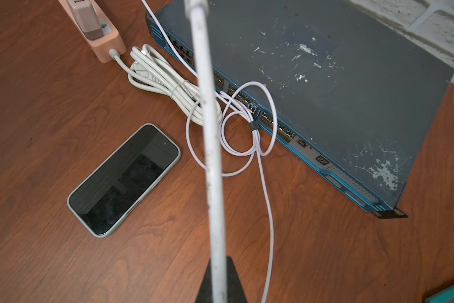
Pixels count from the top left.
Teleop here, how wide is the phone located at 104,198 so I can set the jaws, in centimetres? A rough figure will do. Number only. 8
